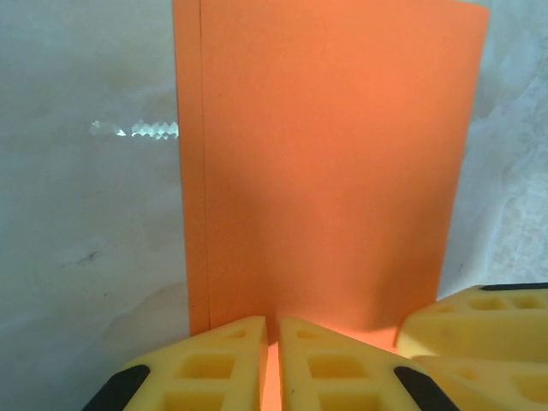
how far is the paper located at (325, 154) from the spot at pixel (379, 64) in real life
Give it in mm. Close to 31mm.
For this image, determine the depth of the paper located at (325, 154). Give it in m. 0.091m or so.
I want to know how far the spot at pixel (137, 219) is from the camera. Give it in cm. It's 6.6cm away.
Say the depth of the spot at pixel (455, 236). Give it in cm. Approximately 15.9cm.
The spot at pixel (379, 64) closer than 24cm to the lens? yes
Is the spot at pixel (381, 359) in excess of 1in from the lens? yes
